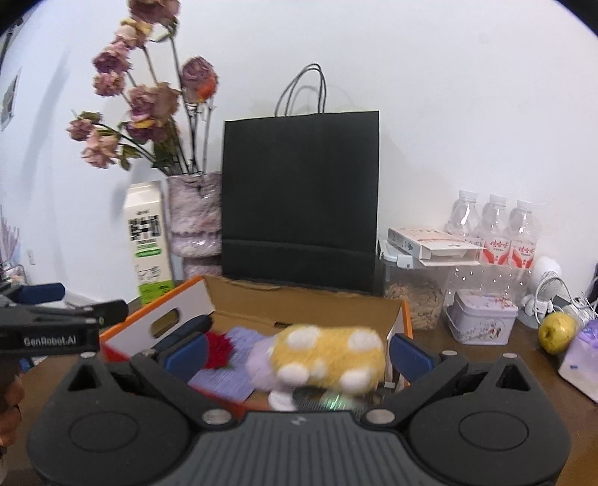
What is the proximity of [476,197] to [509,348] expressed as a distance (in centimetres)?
25.6

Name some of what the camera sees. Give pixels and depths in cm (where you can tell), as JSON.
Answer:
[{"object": "open orange cardboard box", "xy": [404, 318], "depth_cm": 32.0}, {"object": "green apple", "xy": [557, 331]}, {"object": "lilac cloth", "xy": [232, 368], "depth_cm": 32.0}, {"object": "seed jar", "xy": [411, 299]}, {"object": "tin", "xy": [482, 318], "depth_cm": 34.6}]

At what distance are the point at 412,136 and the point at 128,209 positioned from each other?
0.516 meters

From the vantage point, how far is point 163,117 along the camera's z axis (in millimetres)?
332

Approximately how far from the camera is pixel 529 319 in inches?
15.31

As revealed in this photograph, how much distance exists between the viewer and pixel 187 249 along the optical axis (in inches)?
17.95

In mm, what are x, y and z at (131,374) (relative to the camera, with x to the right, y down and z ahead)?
(-55, 34, 74)

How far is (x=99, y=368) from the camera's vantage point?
6.6 cm

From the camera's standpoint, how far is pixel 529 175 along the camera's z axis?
0.365 meters

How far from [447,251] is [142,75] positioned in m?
0.784

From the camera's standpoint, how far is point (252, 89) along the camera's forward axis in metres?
0.459

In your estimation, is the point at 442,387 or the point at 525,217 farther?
the point at 525,217

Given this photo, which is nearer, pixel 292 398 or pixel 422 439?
pixel 422 439

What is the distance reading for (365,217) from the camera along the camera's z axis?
37.0 cm

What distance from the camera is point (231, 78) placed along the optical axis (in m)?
0.459

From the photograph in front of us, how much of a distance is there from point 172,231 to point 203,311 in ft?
0.504

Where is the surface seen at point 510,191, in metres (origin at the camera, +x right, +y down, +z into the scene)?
(0.389, -0.144, 0.390)
